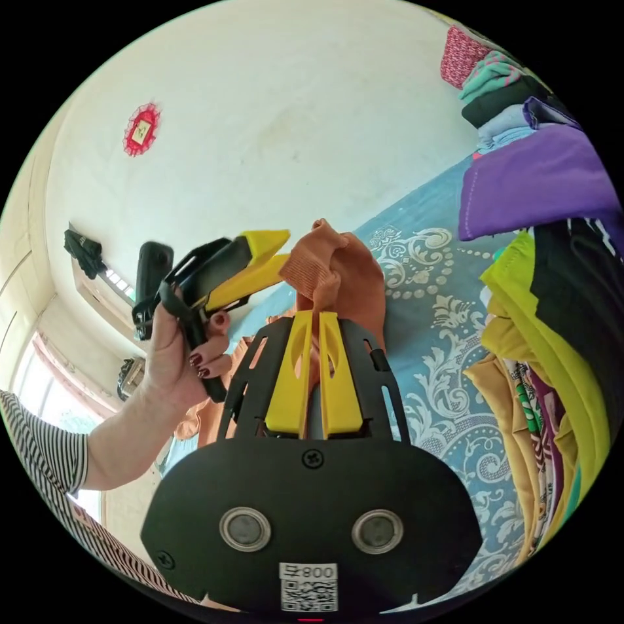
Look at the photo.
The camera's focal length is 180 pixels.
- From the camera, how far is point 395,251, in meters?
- 0.481 meters
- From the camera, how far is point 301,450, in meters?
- 0.046 meters
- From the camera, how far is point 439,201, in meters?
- 0.453 meters
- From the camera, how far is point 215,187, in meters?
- 0.657 meters
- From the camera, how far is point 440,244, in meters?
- 0.367 meters
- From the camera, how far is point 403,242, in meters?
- 0.476 meters
